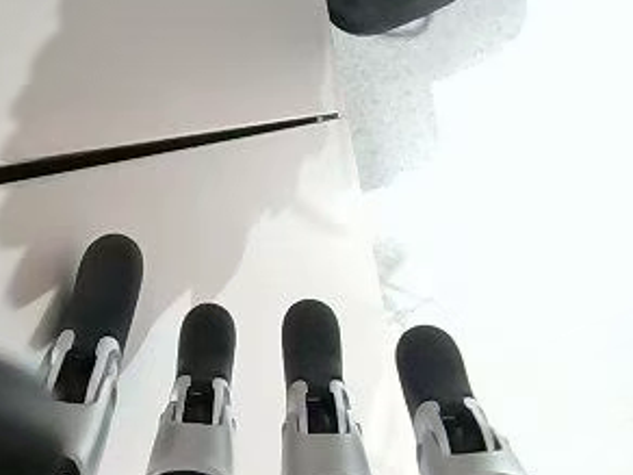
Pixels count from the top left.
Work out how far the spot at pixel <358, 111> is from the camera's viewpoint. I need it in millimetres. Approx. 532mm
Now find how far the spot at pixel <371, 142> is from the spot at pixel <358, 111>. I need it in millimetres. Approx. 25mm
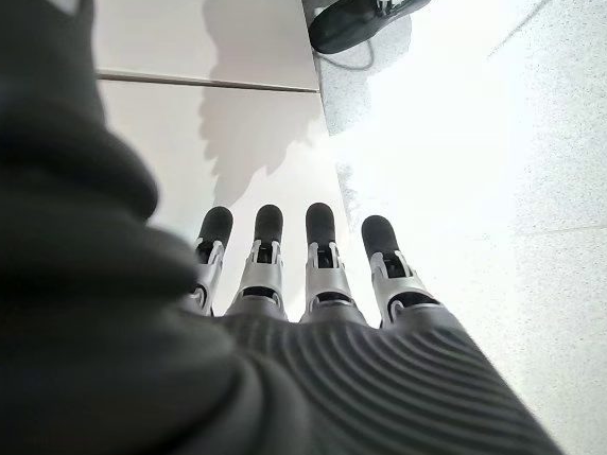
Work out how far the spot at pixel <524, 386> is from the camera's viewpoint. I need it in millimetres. Approx. 600mm
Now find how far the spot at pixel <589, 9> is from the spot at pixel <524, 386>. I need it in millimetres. Approx. 578mm
